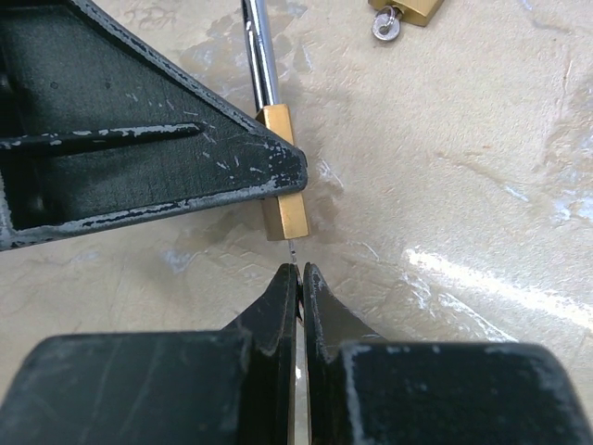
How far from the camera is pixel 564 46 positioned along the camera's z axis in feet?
0.553

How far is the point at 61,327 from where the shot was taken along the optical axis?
0.728 ft

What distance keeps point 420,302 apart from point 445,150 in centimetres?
7.3

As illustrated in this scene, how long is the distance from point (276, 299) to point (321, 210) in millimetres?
91

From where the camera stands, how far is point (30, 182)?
9.1cm

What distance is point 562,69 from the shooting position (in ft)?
0.546

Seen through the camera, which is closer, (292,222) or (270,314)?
(270,314)

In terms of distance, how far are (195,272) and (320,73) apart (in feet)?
0.434

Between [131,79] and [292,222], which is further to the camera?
[292,222]

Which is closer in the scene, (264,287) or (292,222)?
(292,222)

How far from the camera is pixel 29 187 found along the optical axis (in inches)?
3.57

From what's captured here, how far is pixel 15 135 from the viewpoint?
0.293 feet

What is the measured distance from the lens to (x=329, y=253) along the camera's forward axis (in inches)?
7.08

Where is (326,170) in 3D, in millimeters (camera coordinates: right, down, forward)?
(12, -30, 191)

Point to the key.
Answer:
[293,250]

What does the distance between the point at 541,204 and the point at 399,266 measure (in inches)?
2.59

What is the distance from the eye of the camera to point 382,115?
189 mm

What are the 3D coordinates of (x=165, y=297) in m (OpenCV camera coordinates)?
(-0.078, 0.039, 0.204)
